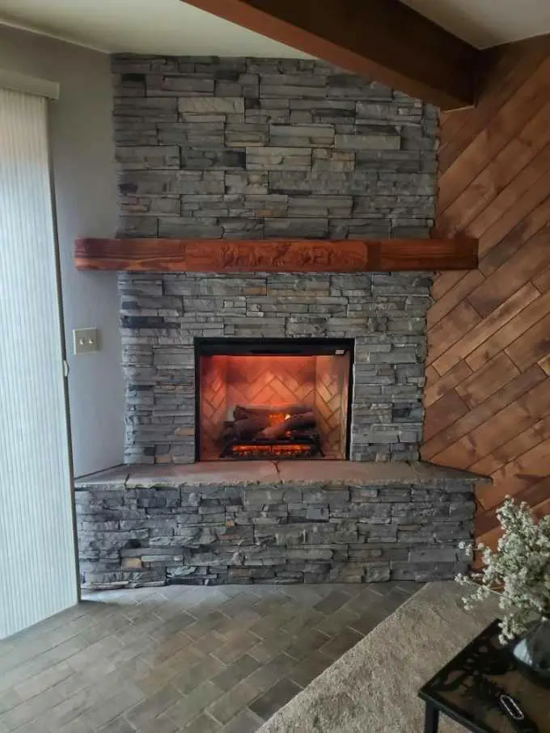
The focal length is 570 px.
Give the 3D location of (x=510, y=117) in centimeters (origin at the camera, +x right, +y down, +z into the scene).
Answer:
(101, -107, 245)

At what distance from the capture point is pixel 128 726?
6.37 feet

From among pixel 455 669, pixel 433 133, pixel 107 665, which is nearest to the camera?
pixel 455 669

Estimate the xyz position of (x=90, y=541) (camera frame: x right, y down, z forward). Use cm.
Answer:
(-86, 81, 265)

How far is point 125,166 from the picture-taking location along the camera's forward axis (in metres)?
2.56

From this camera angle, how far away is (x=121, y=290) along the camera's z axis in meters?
2.66

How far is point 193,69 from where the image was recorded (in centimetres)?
251

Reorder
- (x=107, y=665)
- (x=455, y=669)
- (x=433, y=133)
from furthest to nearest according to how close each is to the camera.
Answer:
(x=433, y=133), (x=107, y=665), (x=455, y=669)

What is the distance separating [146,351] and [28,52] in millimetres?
1305

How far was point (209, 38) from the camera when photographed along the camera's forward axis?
7.52 ft

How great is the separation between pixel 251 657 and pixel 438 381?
150cm

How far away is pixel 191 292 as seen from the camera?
2.68 meters

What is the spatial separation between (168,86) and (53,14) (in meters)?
0.54

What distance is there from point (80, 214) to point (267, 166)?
861mm

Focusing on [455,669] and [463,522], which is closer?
[455,669]

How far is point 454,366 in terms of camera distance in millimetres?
2746

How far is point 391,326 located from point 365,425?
1.65ft

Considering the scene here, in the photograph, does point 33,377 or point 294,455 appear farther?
point 294,455

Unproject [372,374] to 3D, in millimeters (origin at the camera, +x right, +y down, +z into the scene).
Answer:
(478, 40, 2812)

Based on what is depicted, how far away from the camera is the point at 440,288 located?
2748mm

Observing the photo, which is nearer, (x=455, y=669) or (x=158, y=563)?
(x=455, y=669)

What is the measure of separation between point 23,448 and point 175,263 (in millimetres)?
1008

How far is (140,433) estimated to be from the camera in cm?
277
